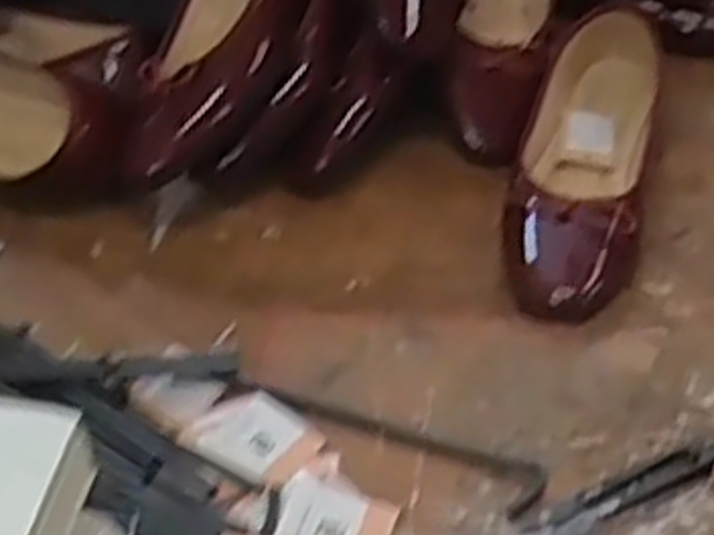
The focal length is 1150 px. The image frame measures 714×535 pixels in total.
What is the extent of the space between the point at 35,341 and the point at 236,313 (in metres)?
0.12

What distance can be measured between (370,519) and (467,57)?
31.8 cm

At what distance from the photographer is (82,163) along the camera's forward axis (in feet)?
2.21

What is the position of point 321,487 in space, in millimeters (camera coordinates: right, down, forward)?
(-17, 104, 542)

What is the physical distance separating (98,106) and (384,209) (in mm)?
178

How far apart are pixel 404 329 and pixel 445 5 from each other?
19.8 centimetres

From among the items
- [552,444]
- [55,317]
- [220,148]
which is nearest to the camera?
[552,444]

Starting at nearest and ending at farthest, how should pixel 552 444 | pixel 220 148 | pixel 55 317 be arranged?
1. pixel 552 444
2. pixel 55 317
3. pixel 220 148

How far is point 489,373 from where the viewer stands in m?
0.60

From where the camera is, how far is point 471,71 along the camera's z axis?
71.7cm

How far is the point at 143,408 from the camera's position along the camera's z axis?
595mm

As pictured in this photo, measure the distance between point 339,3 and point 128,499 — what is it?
1.114 ft

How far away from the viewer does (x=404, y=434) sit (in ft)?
1.88

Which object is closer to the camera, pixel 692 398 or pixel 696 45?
pixel 692 398

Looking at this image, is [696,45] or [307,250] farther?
[696,45]

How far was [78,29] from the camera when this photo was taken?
30.81 inches

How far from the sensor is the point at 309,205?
0.70 m

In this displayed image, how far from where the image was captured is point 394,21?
0.67 m

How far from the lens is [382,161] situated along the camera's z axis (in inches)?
28.40

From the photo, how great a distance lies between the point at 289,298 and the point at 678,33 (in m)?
0.35

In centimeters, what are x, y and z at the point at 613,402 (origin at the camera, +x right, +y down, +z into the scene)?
(13.1, 6.9, 58.0)

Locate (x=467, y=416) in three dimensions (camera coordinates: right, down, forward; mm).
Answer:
(56, 75, 577)

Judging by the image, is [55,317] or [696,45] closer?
[55,317]
